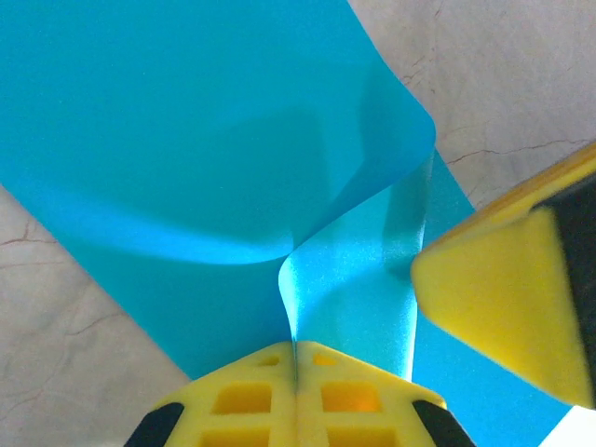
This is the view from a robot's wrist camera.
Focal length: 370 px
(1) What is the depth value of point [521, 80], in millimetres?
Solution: 126
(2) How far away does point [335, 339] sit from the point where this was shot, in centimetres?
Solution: 9.8
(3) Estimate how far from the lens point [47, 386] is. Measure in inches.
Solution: 3.0
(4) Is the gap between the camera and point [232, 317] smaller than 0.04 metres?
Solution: nope
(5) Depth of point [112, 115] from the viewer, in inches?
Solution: 3.1
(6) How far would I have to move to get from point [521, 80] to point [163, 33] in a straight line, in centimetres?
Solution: 11.8
